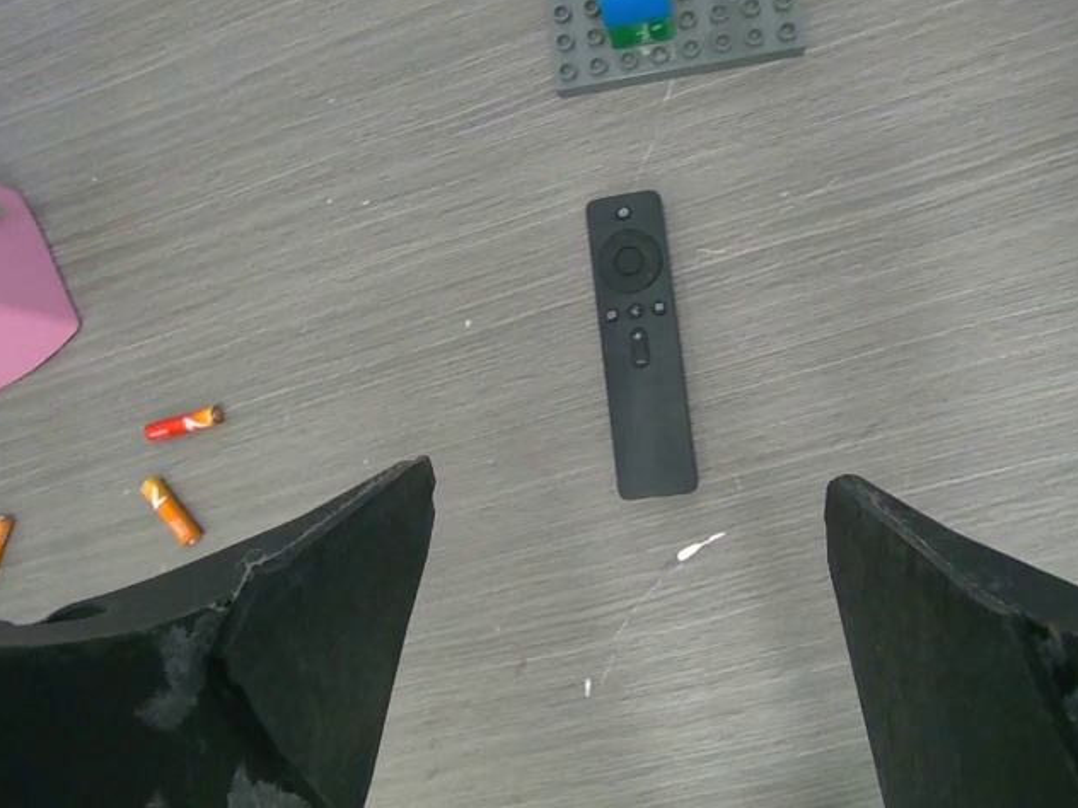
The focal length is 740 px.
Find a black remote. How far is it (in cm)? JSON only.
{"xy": [630, 481], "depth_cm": 36.0}
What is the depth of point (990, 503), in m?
0.34
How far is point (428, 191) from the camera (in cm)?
39.7
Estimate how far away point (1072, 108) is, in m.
0.35
